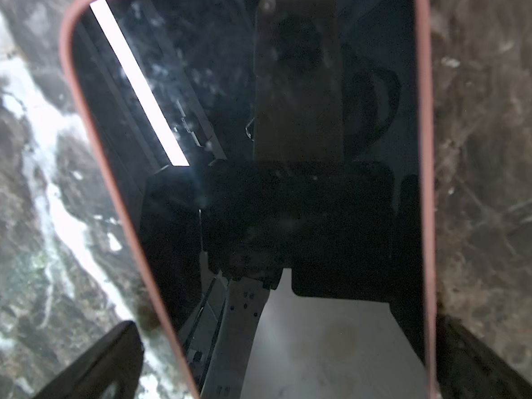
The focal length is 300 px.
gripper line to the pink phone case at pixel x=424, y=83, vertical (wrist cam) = up 2.8 in
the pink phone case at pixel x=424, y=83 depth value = 2.8 in
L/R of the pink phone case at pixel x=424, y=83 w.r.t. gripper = right
